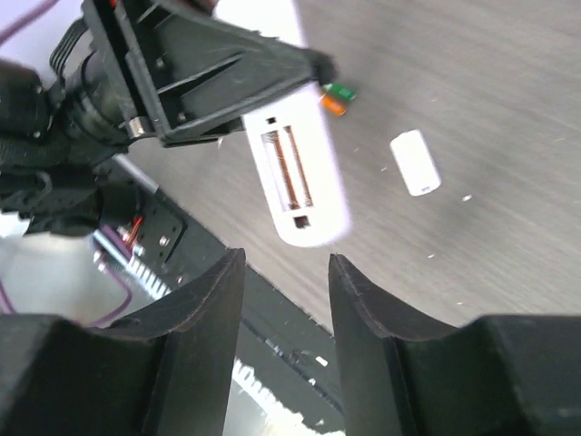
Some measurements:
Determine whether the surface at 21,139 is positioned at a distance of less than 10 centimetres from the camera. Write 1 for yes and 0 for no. 0
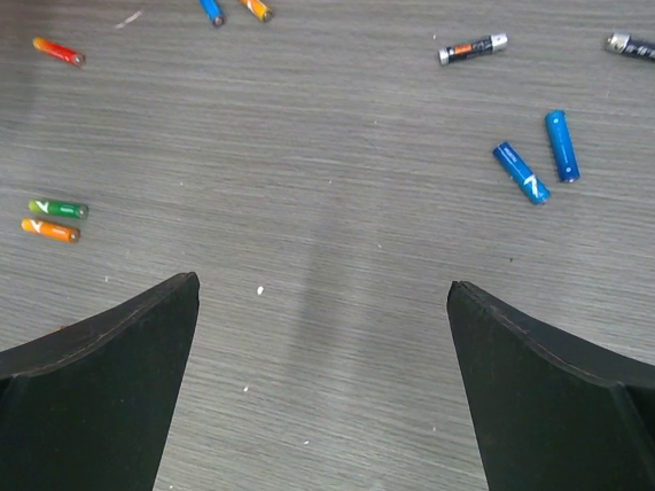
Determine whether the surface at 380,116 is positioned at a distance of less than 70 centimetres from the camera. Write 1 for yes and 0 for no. 1
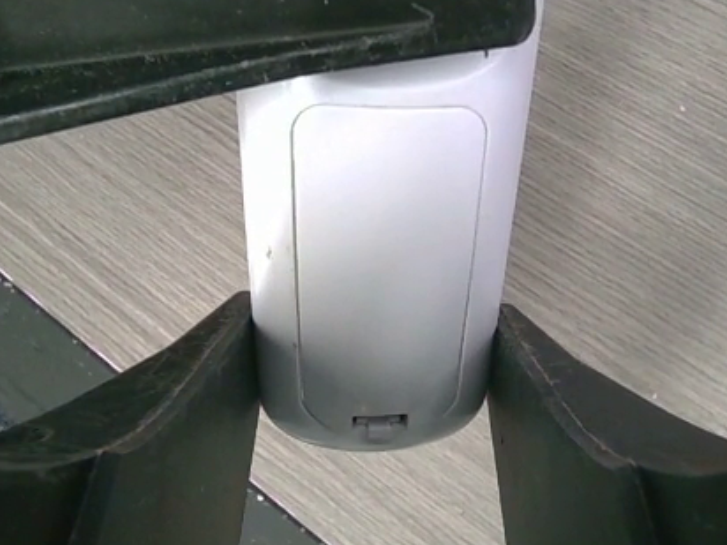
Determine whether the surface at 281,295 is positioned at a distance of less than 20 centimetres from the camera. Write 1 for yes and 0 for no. 1
